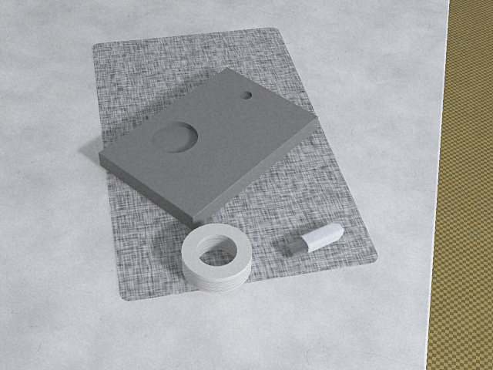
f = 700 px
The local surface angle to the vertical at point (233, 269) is 90°.
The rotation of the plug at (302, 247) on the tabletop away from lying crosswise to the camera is 30°.
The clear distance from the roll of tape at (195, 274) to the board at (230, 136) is 0.5 inches.
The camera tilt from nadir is 44°.
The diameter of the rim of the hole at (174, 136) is 1.7 inches.
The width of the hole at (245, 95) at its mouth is 0.5 inches.
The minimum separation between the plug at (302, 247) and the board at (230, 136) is 2.8 inches.
